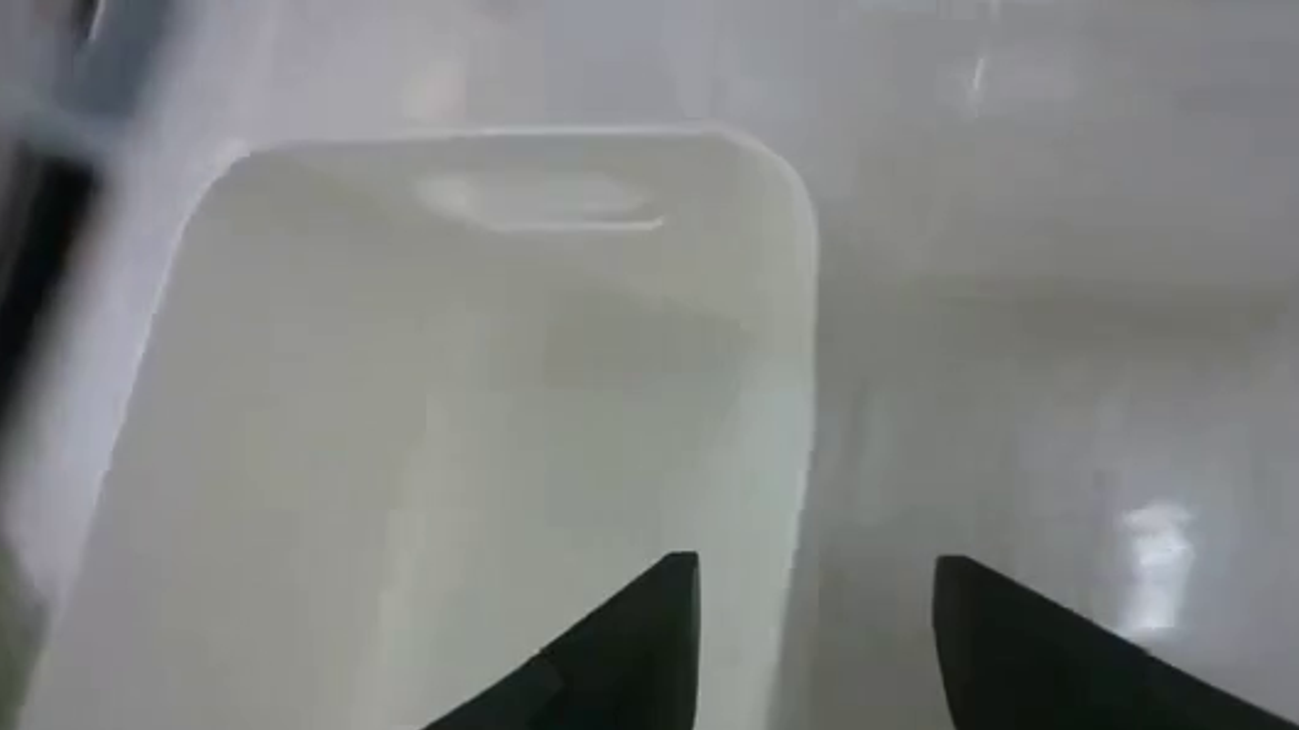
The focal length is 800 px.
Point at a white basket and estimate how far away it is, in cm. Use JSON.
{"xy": [449, 466], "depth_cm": 23.1}
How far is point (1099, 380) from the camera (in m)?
0.193
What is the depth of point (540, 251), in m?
0.231
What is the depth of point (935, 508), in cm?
19.8
